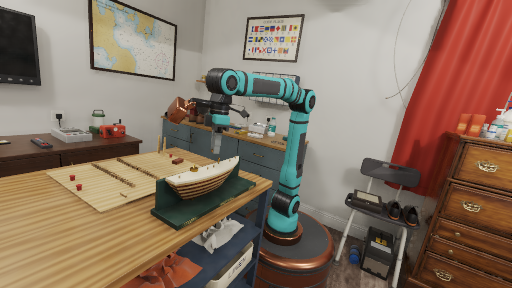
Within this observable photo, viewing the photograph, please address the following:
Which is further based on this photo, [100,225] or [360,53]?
[360,53]

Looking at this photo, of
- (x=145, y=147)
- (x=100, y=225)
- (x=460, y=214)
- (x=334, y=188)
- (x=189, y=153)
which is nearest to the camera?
(x=100, y=225)

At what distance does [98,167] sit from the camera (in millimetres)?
792

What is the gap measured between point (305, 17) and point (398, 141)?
1.438m

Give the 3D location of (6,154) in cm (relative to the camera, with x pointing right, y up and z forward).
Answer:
(-139.3, -5.9, 119.4)

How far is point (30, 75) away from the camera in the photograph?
147.8 cm

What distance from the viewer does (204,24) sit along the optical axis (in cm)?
273.3

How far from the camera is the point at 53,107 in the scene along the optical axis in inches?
66.02

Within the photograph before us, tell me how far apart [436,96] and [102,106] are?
109.54 inches

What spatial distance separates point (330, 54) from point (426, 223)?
1572 mm

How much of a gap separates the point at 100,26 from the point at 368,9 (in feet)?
7.469

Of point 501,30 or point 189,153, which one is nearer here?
point 189,153

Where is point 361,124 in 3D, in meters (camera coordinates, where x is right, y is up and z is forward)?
(0.968, 0.179, 1.963)

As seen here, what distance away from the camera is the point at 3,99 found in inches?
57.05

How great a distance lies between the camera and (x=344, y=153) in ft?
6.794

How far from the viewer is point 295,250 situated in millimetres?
1166

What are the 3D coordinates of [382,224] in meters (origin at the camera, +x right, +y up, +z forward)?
(1.172, -0.746, 1.981)

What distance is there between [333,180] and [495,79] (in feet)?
4.459

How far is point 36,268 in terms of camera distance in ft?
1.262

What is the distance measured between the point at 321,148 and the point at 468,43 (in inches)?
50.96

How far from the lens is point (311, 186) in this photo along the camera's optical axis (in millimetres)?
2284

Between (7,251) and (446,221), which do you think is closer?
(7,251)

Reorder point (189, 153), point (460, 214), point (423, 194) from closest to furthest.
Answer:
point (189, 153) < point (460, 214) < point (423, 194)
